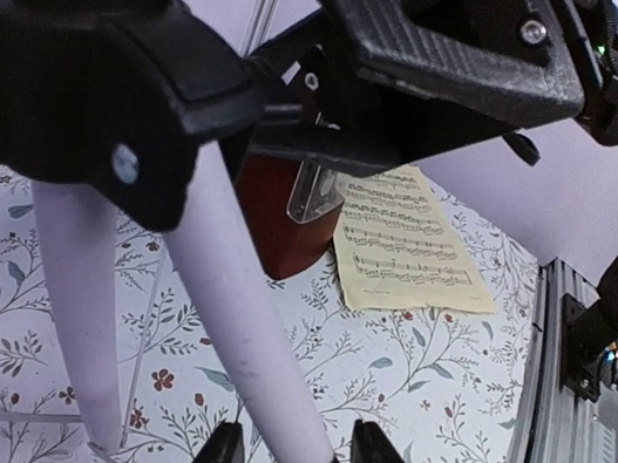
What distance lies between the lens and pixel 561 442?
32.8cm

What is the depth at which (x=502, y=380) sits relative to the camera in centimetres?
37.0

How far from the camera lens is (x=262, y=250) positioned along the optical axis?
1.178 feet

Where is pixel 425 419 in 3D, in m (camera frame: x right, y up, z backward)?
(0.100, -0.159, -0.306)

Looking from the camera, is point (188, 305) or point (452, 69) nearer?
point (452, 69)

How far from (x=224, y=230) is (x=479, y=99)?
0.192 ft

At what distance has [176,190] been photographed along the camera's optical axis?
0.055 m

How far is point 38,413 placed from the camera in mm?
199

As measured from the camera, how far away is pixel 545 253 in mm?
654

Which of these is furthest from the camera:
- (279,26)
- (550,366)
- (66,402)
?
(279,26)

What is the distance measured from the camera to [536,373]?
0.397 m

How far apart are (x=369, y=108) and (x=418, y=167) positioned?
0.606 metres

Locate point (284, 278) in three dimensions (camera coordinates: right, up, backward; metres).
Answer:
(-0.023, -0.043, -0.367)

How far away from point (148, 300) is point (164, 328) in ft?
0.094

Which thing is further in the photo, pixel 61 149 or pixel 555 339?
pixel 555 339

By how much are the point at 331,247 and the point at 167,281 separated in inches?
7.10

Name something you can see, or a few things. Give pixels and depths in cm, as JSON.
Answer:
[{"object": "silver tripod leg", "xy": [236, 312], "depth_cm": 6.3}]

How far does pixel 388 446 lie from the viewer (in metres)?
0.078
